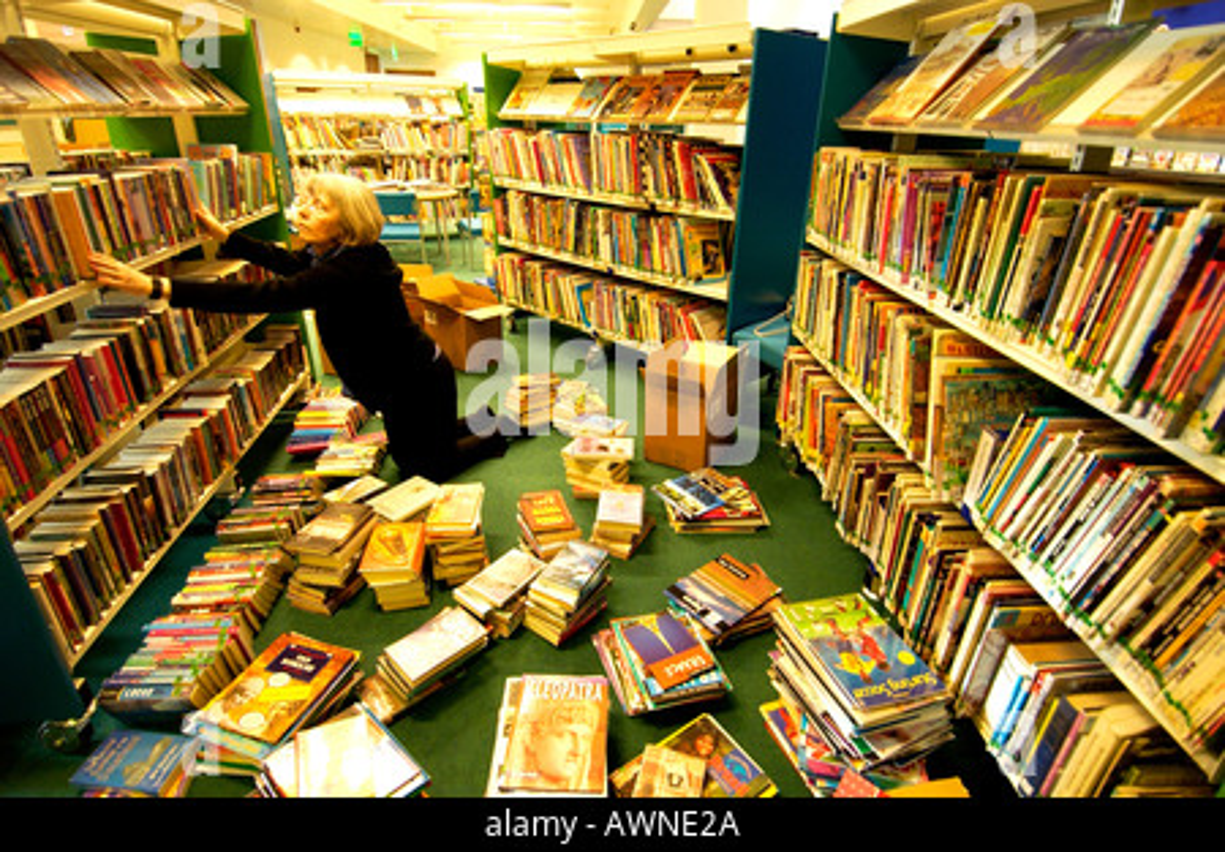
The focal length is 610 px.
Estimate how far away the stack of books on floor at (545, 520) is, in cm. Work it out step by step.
Edge pixels: (522, 494), (552, 557)
Actual size ≈ 28.7 cm
Size in the image = √((552 - 522)² + (557 - 494)²) = 70 px
Depth = focal length × actual size / size in the image = 610 × 28.7 / 70 = 250.1 cm
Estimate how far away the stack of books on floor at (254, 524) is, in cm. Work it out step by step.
Edge pixels: (217, 526), (304, 523)
Actual size ≈ 35.6 cm
Size in the image = √((304 - 217)² + (526 - 523)²) = 87 px
Depth = focal length × actual size / size in the image = 610 × 35.6 / 87 = 249.6 cm
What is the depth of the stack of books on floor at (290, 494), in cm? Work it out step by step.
Edge pixels: (249, 488), (323, 503)
Actual size ≈ 33.5 cm
Size in the image = √((323 - 249)² + (503 - 488)²) = 76 px
Depth = focal length × actual size / size in the image = 610 × 33.5 / 76 = 268.9 cm
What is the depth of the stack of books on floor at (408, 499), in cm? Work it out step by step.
Edge pixels: (376, 515), (437, 484)
Actual size ≈ 28.2 cm
Size in the image = √((437 - 376)² + (515 - 484)²) = 68 px
Depth = focal length × actual size / size in the image = 610 × 28.2 / 68 = 253.0 cm
